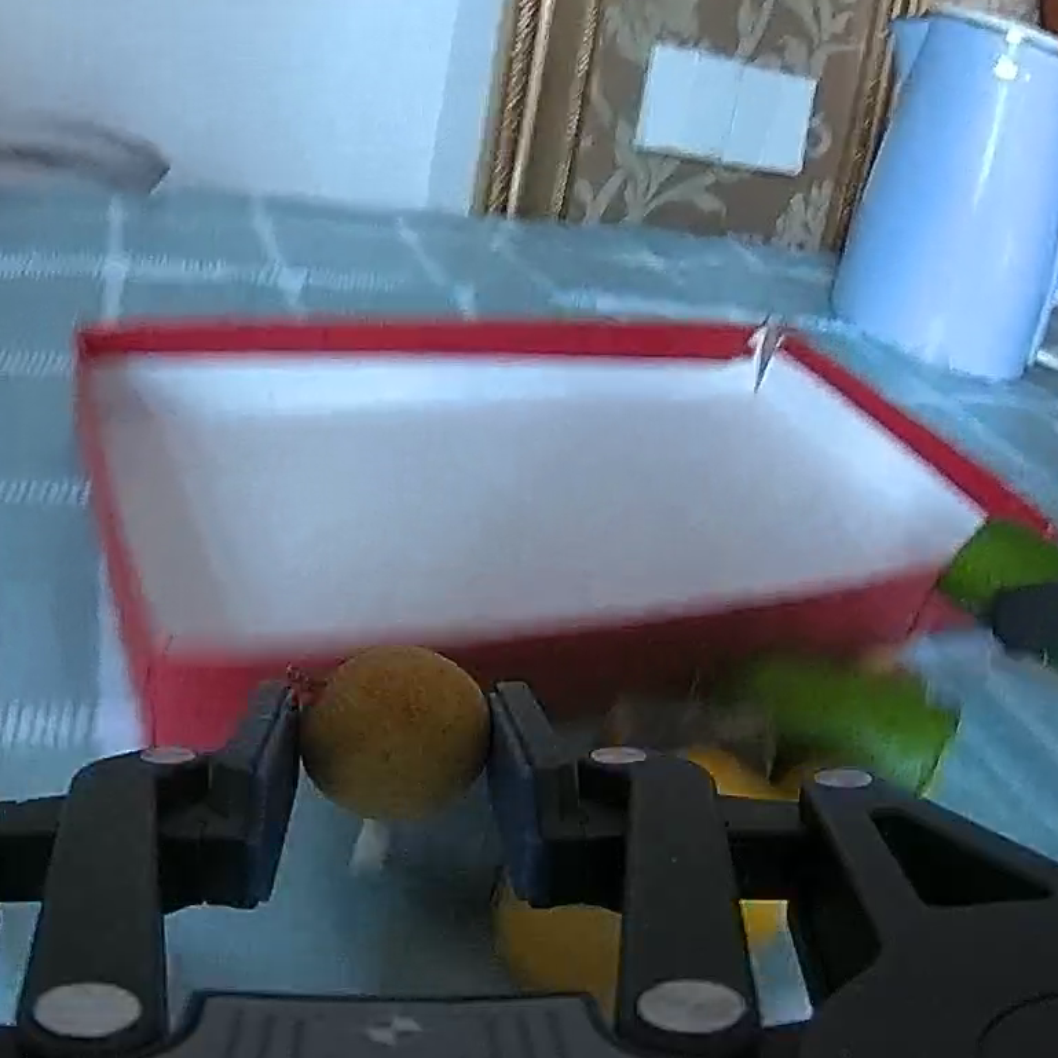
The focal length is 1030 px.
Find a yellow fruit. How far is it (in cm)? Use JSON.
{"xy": [398, 727], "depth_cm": 13.0}
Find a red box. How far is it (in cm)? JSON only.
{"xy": [589, 509], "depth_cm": 34.9}
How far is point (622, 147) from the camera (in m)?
0.806
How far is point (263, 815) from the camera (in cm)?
10.4
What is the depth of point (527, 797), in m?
0.107
